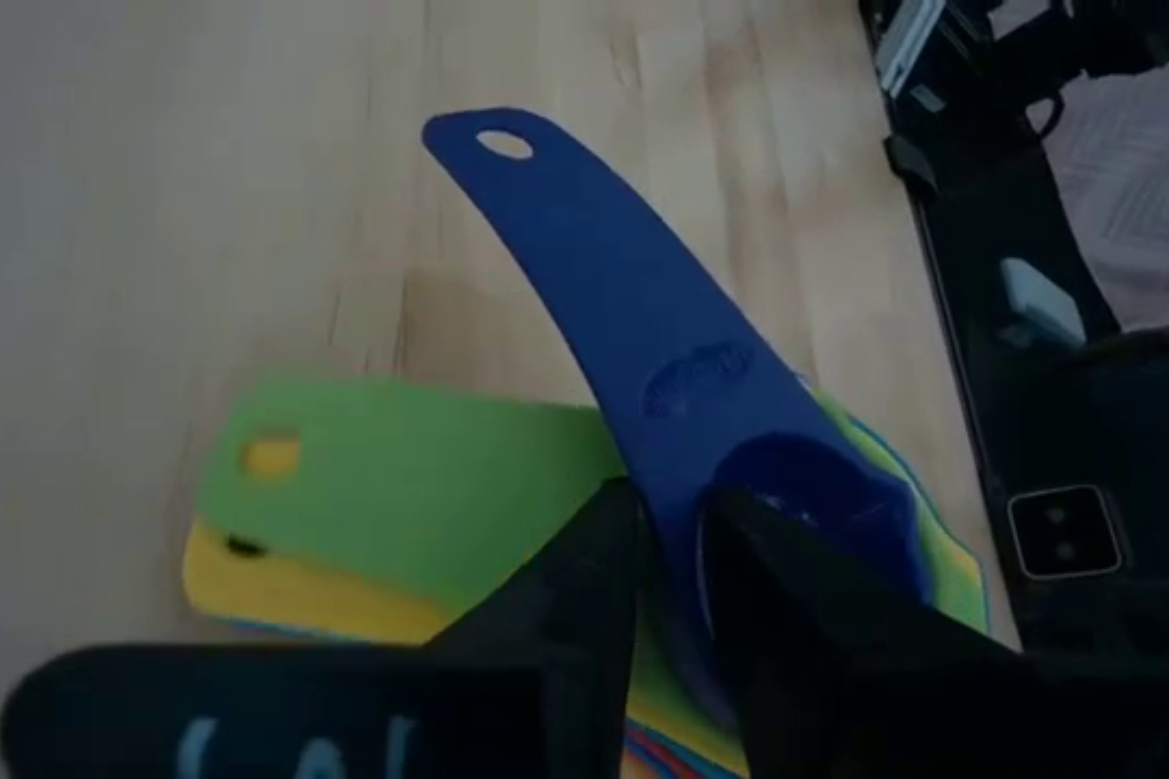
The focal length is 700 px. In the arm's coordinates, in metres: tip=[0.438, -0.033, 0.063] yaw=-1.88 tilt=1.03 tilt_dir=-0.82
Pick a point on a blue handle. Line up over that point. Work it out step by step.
Blue handle: pixel (713, 414)
Where the gripper would land: (463, 599)
Error right in the image ≈ -0.002 m
Error up in the image ≈ 0.014 m
Image right, in the arm's axes = (cos(yaw), sin(yaw)) = (cos(-1.88), sin(-1.88)) = (-0.304, -0.953)
Image up, in the arm's axes = (-sin(yaw), cos(yaw)) = (0.953, -0.304)
Move = error right · image right + error up · image up = -0.002 · (-0.304, -0.953) + 0.014 · (0.953, -0.304) = (0.014, -0.002) m
Goal = tip + move = (0.438, -0.033) + (0.014, -0.002) = (0.452, -0.035) m
Length of the move = √(0.014² + (-0.002)²) = 0.014 m
Lined up before moving (within 0.02 m)? 0.014 < 0.02, so yes
